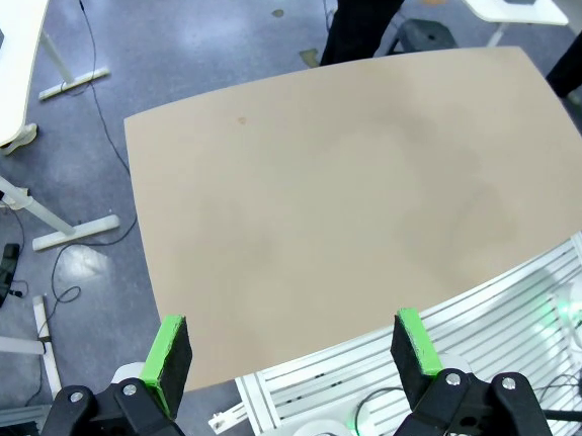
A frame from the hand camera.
Comparing how far point (271, 102) and point (280, 423) are from the camera, the farther is point (271, 102).
For point (80, 102) versus point (266, 117), closer to the camera is point (266, 117).
Point (184, 199) has a depth from the camera of 0.706 m.
Measured in 3D, the distance from point (184, 199) to point (80, 102) is 1.673 m.
Judging by eye, point (390, 435) is 0.683 m from the camera.
Measured from the camera, point (145, 180) is 0.718 m away.
